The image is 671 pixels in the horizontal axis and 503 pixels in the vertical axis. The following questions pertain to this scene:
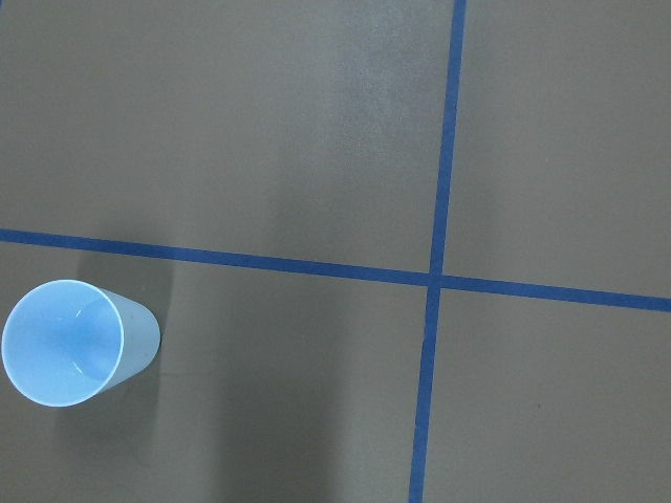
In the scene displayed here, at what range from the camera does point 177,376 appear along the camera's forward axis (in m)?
0.372

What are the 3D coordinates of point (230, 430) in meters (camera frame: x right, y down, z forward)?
(-0.080, 0.136, 0.365)

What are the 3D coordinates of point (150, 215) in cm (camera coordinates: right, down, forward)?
(-14.9, -2.8, 38.9)

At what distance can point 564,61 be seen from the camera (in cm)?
39.0

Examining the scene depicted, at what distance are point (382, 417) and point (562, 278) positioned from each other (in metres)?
0.173

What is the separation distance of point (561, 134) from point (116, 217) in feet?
1.184

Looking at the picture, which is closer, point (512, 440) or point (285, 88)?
point (512, 440)

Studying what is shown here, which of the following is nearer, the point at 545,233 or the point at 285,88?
the point at 545,233

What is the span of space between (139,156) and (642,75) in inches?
16.15

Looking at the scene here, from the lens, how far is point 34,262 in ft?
1.275

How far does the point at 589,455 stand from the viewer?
35.2 cm

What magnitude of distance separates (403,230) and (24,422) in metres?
0.329

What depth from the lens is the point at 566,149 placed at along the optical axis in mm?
381

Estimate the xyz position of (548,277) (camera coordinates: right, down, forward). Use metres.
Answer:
(0.163, 0.021, 0.369)

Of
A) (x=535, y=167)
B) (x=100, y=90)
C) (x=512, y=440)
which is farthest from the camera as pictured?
(x=100, y=90)

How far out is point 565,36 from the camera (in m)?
0.392

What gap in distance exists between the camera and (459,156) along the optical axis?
0.384 m

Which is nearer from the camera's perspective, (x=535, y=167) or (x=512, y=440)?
(x=512, y=440)

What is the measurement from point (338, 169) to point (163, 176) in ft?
0.466

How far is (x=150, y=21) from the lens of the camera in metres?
0.411

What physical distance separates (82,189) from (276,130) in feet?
0.543

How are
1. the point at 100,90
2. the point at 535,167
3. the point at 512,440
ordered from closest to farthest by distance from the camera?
the point at 512,440 < the point at 535,167 < the point at 100,90

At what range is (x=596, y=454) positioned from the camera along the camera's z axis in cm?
35.2
